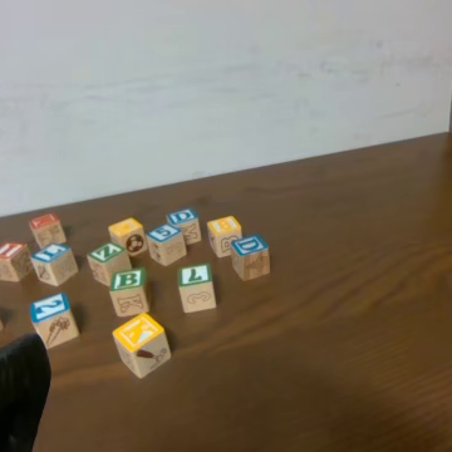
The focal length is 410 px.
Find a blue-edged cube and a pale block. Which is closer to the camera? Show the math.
Blue-edged cube: pixel (55, 328), depth ≈ 33.7 cm
Pale block: pixel (139, 337), depth ≈ 30.3 cm
Comparison: 30.3 < 33.7
Closer: pale block
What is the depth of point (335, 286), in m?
0.38
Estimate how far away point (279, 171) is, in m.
0.64
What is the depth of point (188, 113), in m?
0.58
